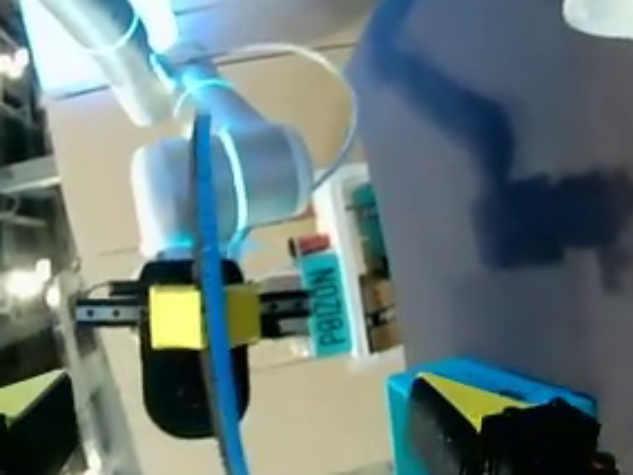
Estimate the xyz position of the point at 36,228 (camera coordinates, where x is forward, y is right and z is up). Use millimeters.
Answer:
(5834, -3931, 76)

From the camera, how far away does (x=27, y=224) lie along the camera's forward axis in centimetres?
578.0

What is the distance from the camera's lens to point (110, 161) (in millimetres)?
2091

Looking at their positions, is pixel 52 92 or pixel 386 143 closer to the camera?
pixel 386 143

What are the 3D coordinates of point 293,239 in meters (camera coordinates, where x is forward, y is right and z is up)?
(1.888, -0.093, -0.009)

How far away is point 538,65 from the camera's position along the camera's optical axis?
0.44 metres

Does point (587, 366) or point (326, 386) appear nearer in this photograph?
point (587, 366)

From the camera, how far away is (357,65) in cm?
100.5

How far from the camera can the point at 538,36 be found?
0.42 metres

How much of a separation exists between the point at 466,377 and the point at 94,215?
6.538 ft

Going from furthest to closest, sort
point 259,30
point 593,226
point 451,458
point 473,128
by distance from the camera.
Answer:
point 259,30 > point 473,128 > point 593,226 > point 451,458

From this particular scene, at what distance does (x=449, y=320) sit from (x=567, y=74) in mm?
507

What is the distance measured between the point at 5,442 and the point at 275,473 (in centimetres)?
282.9

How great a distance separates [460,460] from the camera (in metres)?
0.08

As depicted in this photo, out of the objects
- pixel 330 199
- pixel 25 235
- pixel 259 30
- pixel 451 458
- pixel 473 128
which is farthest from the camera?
pixel 25 235

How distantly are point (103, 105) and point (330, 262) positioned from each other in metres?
1.30

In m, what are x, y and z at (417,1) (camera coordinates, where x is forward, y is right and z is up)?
(0.650, 0.167, 0.357)

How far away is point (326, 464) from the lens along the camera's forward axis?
2.60 m

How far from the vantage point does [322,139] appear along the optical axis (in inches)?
88.90

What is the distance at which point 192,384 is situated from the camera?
26.5cm

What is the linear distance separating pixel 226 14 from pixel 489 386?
215.0 centimetres

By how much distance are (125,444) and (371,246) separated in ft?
20.28

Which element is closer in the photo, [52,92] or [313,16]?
[52,92]
